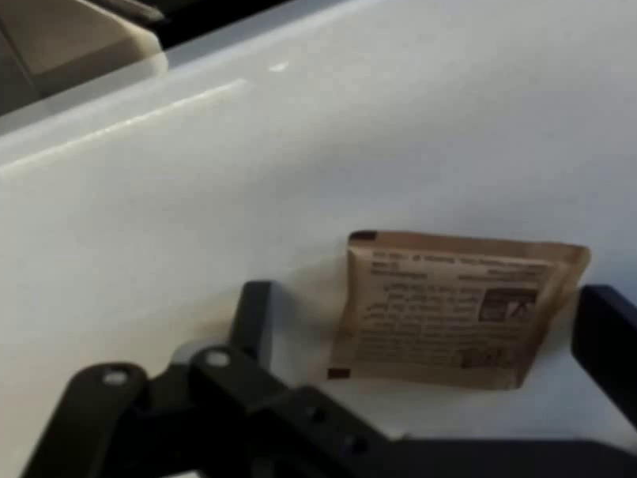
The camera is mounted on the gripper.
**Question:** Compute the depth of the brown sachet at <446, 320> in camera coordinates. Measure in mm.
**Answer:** 153 mm.

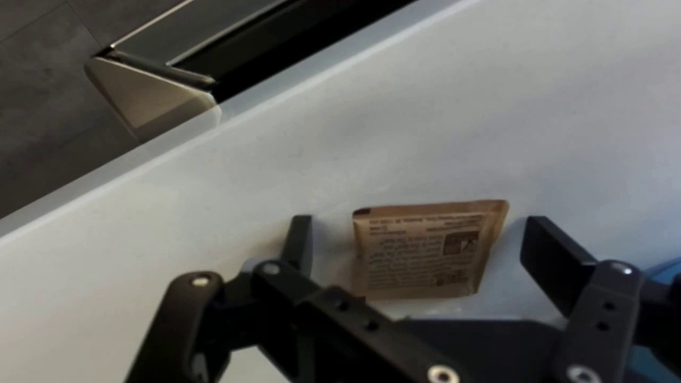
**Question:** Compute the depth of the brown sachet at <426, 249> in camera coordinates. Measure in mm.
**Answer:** 153 mm.

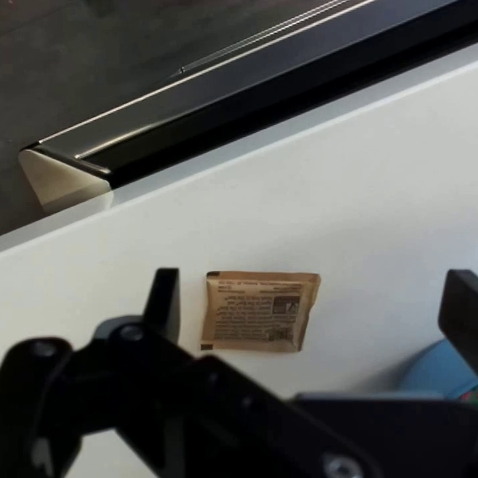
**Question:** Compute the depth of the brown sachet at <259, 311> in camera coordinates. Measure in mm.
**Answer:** 257 mm.

